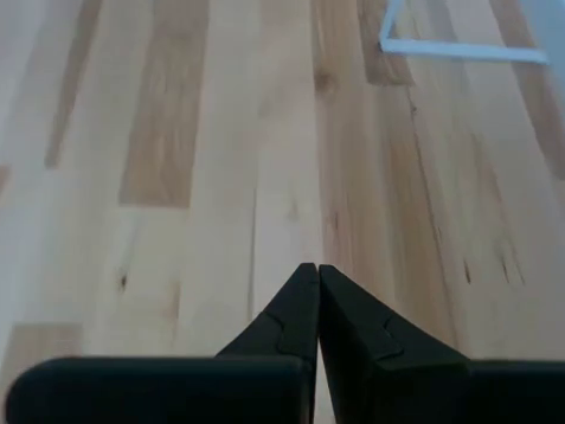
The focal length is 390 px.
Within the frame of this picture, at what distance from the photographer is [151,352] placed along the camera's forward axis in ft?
0.696

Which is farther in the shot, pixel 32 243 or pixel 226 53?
pixel 226 53

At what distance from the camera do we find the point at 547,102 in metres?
0.321

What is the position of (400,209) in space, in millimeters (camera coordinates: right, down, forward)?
(81, -2, 265)

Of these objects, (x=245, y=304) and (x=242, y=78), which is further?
(x=242, y=78)

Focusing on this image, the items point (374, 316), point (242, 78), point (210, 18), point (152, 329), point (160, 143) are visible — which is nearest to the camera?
point (374, 316)

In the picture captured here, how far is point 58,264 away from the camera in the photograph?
0.228 m

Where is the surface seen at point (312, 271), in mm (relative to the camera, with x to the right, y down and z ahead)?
(7, 15, 97)

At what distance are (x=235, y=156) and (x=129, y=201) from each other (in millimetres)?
76

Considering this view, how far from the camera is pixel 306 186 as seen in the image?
26.7cm

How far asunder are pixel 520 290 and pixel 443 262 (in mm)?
52

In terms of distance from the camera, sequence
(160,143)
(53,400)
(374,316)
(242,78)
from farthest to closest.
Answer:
(242,78)
(160,143)
(374,316)
(53,400)

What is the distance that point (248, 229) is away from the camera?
249 mm

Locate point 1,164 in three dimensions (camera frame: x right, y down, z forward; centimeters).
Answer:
(-18.5, -3.2, 25.3)

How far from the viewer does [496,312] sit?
0.787 ft

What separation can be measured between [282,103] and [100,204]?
0.149 metres

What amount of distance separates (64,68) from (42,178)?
97mm

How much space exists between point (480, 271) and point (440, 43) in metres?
0.207

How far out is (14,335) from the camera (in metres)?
0.209

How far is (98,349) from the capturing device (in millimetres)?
210

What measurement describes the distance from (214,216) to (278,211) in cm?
4.2

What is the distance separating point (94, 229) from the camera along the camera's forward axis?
240 millimetres
